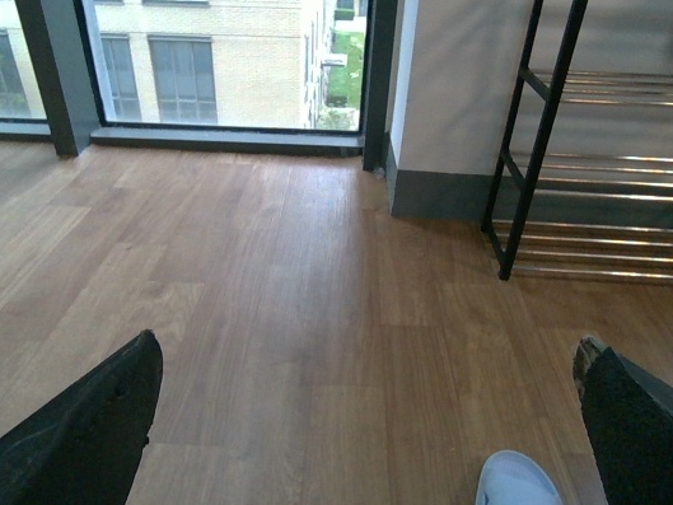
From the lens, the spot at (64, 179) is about 127 centimeters away.
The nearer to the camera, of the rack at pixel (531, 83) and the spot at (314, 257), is the rack at pixel (531, 83).
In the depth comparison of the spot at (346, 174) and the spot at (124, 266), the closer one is the spot at (124, 266).
